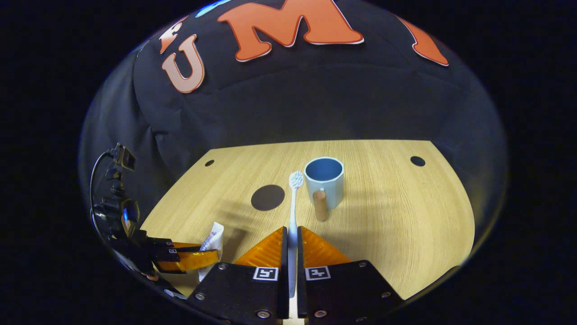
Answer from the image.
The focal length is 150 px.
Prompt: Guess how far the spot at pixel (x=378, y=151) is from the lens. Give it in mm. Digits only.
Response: 441

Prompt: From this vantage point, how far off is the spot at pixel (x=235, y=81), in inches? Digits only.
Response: 16.5

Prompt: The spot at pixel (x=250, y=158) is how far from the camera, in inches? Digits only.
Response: 24.1

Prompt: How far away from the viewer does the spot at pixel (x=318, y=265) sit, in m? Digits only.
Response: 0.070

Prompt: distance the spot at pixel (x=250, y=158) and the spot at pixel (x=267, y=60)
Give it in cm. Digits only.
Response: 44.6

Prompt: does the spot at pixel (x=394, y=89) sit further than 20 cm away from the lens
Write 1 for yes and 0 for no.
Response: 1

